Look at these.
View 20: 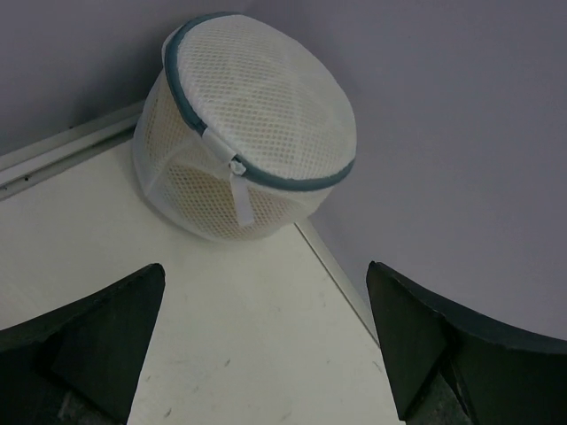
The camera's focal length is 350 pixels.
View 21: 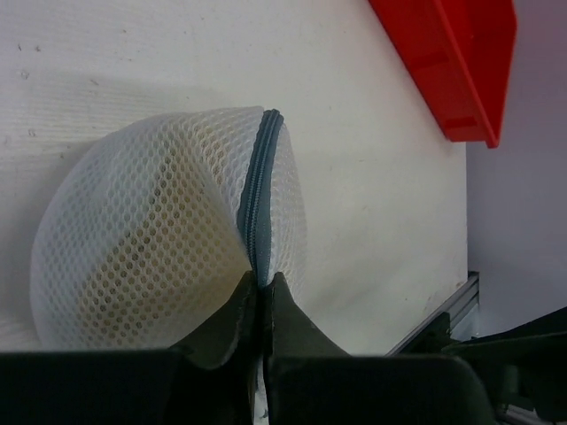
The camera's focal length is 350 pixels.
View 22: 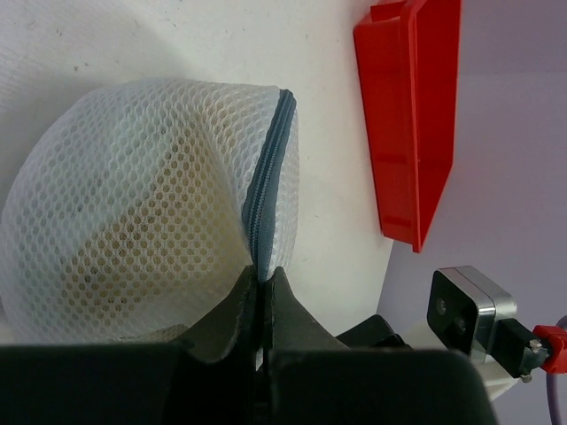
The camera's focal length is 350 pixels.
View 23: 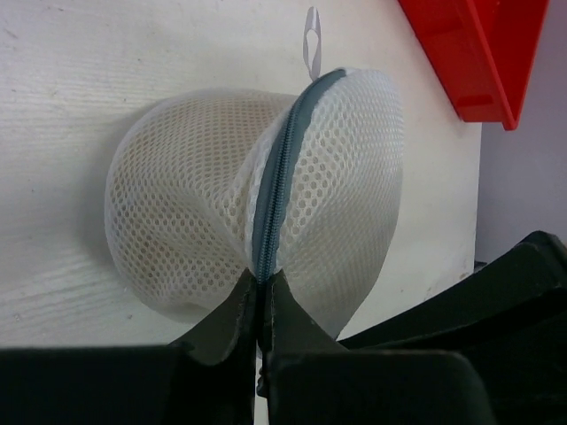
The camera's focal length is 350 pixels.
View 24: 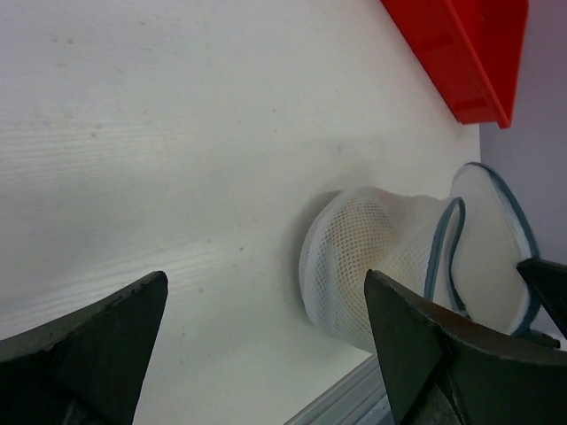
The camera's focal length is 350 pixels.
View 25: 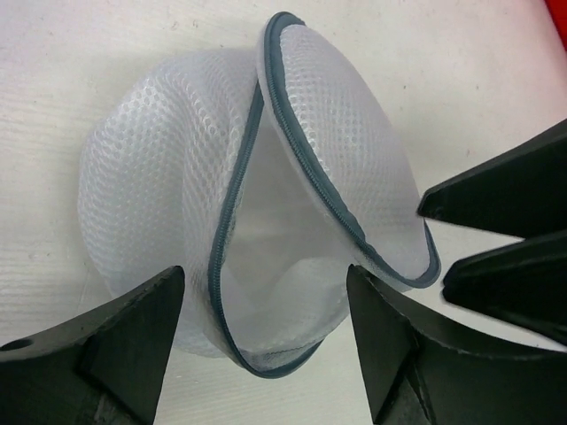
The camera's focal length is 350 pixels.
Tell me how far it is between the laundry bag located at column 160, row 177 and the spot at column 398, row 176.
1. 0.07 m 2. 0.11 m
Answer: 2. 0.11 m
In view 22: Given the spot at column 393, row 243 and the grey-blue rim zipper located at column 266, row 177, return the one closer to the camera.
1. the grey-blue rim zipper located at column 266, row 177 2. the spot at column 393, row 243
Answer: 1. the grey-blue rim zipper located at column 266, row 177
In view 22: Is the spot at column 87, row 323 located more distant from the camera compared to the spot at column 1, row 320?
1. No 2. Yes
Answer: 1. No
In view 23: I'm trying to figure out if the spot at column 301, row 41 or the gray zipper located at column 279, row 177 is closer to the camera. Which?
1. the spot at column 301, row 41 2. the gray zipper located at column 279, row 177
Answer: 2. the gray zipper located at column 279, row 177
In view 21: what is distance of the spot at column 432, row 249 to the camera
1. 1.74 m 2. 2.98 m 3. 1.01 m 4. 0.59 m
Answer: 4. 0.59 m
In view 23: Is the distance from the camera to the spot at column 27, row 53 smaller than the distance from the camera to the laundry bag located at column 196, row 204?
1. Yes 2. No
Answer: 2. No
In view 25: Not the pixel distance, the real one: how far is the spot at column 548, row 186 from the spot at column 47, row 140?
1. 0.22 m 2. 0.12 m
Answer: 1. 0.22 m
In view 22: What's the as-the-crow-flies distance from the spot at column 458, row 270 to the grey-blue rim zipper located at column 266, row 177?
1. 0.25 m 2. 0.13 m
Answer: 2. 0.13 m
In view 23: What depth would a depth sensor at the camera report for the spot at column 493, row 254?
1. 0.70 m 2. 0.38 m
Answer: 1. 0.70 m
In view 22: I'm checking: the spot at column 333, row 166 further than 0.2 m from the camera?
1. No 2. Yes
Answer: 2. Yes
